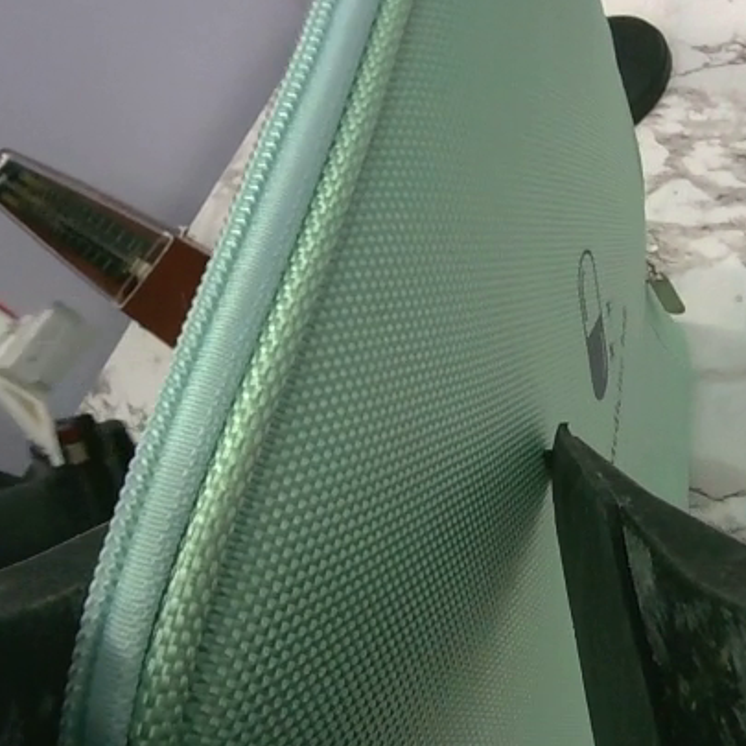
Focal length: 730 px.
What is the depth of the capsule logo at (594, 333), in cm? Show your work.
Actual size ≈ 3.8 cm
Edges: (585, 251), (602, 399)
Apparent size = √((602 − 585)² + (399 − 251)²) = 149 px
Depth = focal length × actual size / apparent size = 730 × 3.8 / 149 = 18.6 cm
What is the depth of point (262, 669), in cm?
7.6
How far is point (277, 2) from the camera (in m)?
0.813
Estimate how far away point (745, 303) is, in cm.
38.6
